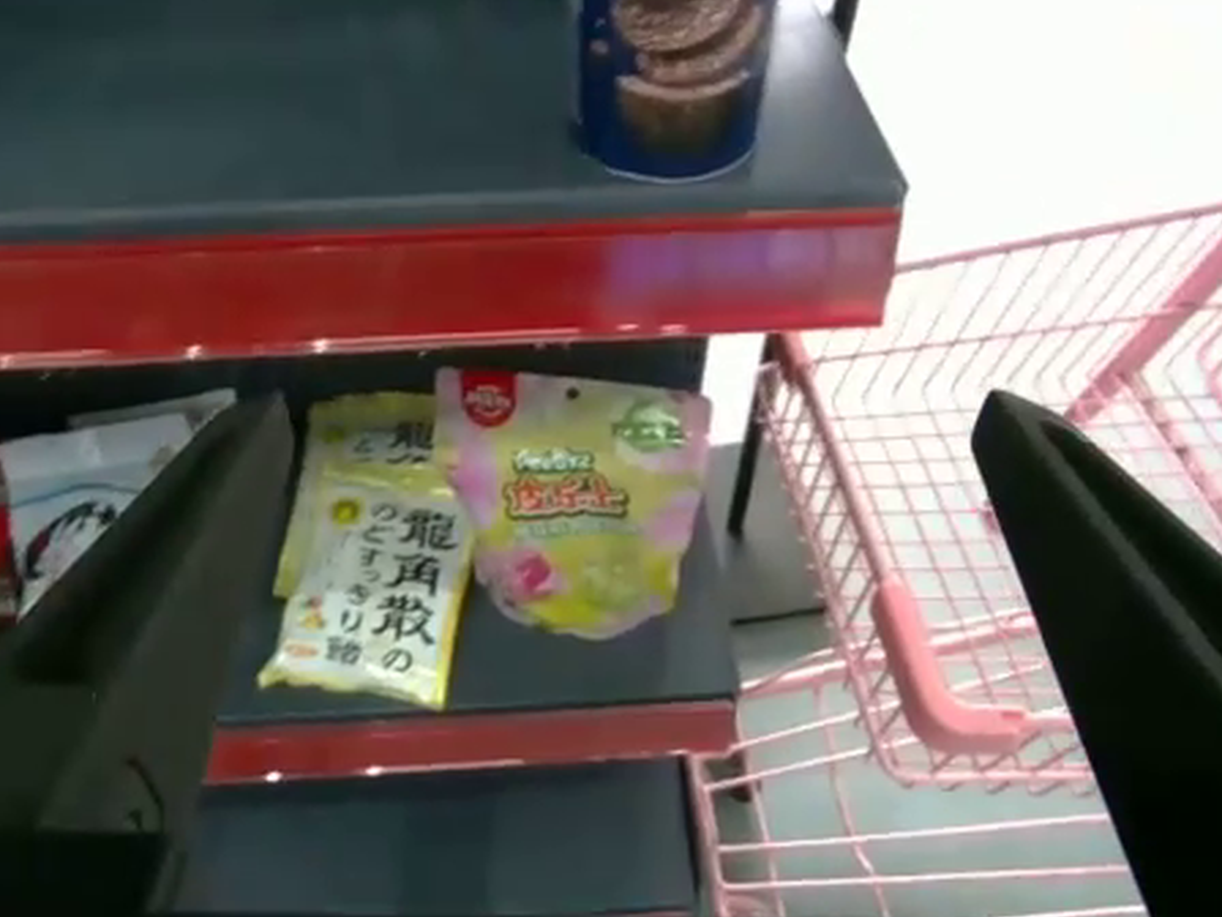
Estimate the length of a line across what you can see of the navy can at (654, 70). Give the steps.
True size ≈ 5.8 cm
Opposite edges: (576, 70), (765, 70)
Size in the image = 765 − 576 = 189 px
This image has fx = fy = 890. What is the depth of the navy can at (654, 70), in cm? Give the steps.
Depth = focal length × true size / size in the image = 890 × 5.8 / 189 = 27.3 cm
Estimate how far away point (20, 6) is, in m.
0.394
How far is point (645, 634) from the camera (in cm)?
64.8
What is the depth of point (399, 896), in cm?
91.3
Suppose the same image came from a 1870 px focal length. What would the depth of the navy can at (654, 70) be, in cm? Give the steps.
Depth = focal length × true size / size in the image = 1870 × 5.8 / 189 = 57.4 cm
